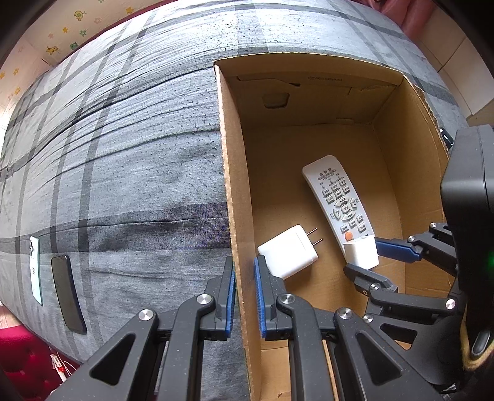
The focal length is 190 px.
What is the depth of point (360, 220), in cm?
18.1
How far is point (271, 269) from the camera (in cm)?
17.5
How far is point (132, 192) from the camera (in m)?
0.231
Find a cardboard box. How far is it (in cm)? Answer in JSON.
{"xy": [290, 110], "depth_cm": 19.7}
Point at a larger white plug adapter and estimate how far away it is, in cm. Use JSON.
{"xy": [289, 252], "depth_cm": 17.7}
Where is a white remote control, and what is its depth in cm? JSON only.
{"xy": [337, 196], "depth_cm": 18.5}
